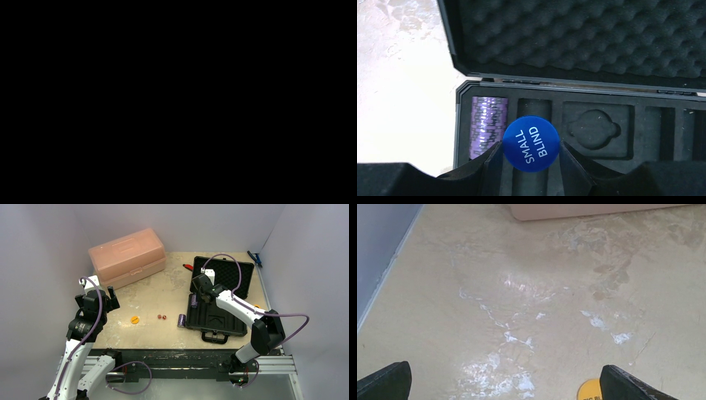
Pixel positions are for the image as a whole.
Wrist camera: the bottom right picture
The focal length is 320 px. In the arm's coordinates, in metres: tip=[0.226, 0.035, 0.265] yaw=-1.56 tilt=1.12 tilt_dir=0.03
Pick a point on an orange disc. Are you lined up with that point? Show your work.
Orange disc: pixel (591, 398)
Where the gripper would land, going straight down: (521, 394)
Error right in the picture ≈ 0.086 m
Error up in the picture ≈ -0.005 m
Picture right, in the arm's axes = (cos(yaw), sin(yaw)) = (cos(-1.56), sin(-1.56)) = (0.011, -1.000)
Picture up, in the arm's axes = (-sin(yaw), cos(yaw)) = (1.000, 0.011)
Move = error right × picture right + error up × picture up = 0.086 × (0.011, -1.000) + (-0.005) × (1.000, 0.011) = (-0.004, -0.086) m
Target = tip + move = (0.226, 0.035) + (-0.004, -0.086) = (0.222, -0.051) m
Distance to move = √((-0.004)² + (-0.086)²) = 0.086 m
Lined up (within 0.02 m)? 0.086 ≥ 0.02, so no
